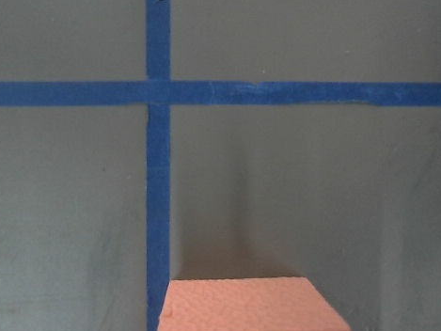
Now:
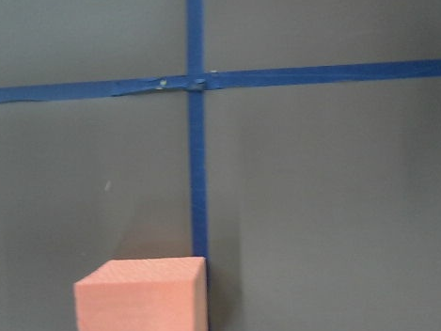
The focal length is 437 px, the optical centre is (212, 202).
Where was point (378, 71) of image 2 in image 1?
out of view
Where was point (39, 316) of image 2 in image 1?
out of view
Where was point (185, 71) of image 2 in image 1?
out of view
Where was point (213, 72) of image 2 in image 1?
out of view
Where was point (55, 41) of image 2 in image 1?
out of view
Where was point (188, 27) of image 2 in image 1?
out of view
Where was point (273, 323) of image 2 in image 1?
out of view
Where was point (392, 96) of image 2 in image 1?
out of view
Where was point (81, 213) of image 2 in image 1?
out of view
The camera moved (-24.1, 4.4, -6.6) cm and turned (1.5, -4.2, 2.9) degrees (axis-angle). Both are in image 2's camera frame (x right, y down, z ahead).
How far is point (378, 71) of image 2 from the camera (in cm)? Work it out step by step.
Match in image 1: out of view, so can't triangulate
Depth by eye ≈ 25.7 cm
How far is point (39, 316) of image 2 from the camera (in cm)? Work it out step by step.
Match in image 1: out of view, so can't triangulate
Depth by eye ≈ 27.6 cm
